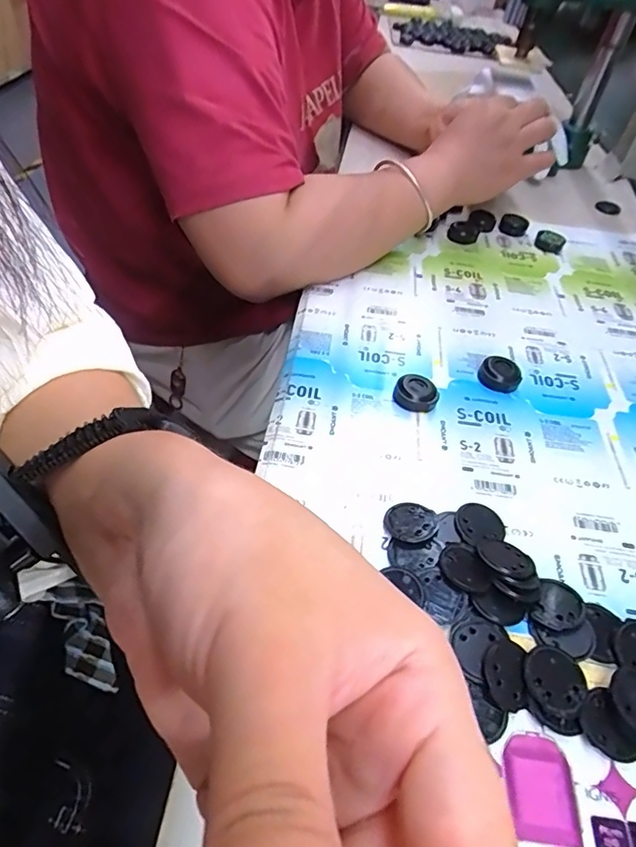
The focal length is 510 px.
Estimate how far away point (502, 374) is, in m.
0.378
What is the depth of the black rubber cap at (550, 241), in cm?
53.3
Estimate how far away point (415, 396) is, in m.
0.358
